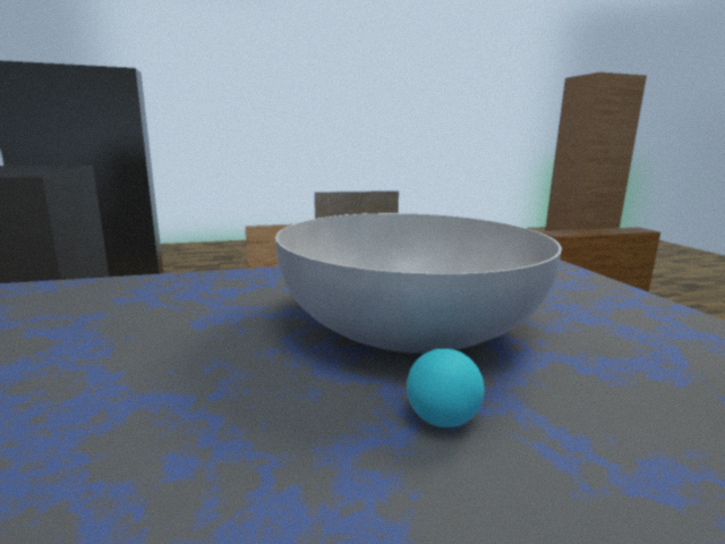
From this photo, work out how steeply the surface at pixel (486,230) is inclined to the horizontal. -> about 87°
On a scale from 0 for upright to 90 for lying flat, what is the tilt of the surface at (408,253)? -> about 31°
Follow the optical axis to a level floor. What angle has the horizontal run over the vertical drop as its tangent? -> about 74°
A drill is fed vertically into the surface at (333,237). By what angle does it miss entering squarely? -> about 80°
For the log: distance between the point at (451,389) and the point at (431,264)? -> about 229 mm
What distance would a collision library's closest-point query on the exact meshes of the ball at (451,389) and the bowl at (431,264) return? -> about 16 mm
